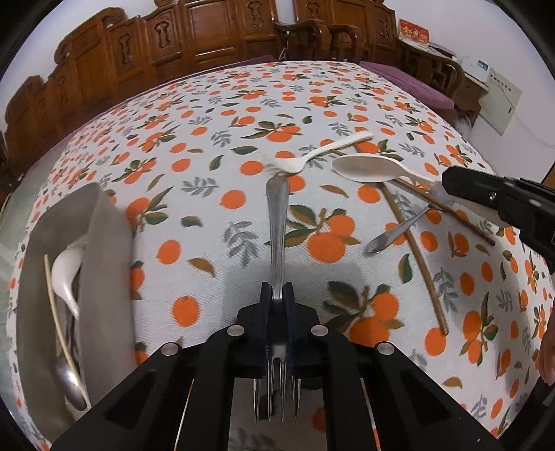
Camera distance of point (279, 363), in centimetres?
Point (279, 363) sits about 10.7 centimetres away.
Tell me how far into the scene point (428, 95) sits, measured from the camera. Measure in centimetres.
Estimated at 59.5 centimetres.
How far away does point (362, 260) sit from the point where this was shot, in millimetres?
I'd say 140 millimetres.
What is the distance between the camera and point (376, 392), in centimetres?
5.3 centimetres or so.
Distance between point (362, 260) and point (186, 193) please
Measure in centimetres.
Close to 15.7 centimetres.
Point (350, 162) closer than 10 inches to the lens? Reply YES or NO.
YES
